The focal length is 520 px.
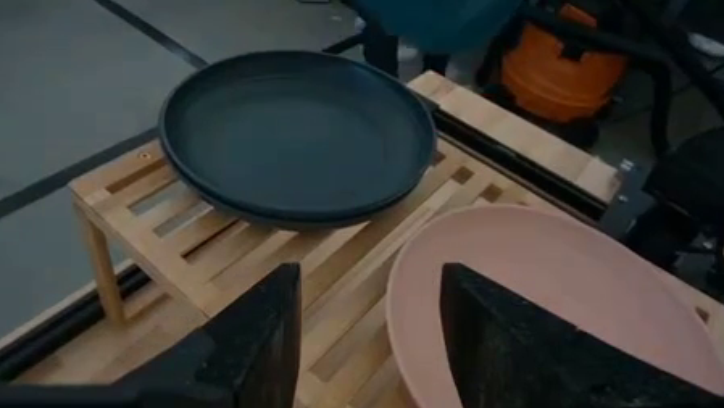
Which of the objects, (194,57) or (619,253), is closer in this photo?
(619,253)

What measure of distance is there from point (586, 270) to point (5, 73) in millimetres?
2287

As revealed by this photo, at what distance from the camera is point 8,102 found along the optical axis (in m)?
1.829

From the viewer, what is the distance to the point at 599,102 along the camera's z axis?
2068 millimetres

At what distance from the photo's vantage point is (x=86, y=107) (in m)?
1.894

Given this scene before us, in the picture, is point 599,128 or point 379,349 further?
point 599,128

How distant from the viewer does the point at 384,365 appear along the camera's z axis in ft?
0.967

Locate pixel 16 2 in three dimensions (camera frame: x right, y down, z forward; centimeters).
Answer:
(-161.1, -94.1, 232.2)

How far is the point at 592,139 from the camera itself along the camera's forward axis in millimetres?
2111

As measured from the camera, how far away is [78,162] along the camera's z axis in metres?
1.690

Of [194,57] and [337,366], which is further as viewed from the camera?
[194,57]

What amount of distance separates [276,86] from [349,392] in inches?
9.57

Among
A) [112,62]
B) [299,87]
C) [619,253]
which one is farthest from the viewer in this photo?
[112,62]

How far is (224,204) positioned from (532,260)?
20.1cm

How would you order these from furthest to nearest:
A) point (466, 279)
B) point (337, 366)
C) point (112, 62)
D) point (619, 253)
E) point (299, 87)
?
point (112, 62)
point (299, 87)
point (619, 253)
point (337, 366)
point (466, 279)

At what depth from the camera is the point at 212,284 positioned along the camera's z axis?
31.0cm

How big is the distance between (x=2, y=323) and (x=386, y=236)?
1304 mm

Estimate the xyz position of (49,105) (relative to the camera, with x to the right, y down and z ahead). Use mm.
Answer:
(-1160, -365, 1859)

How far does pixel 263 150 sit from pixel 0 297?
130.8cm

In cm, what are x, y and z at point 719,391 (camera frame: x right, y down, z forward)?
(19.4, 10.2, 29.2)

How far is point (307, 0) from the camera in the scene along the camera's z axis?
9.811 feet

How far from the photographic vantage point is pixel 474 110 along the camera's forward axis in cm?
78.7

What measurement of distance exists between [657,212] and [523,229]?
315mm
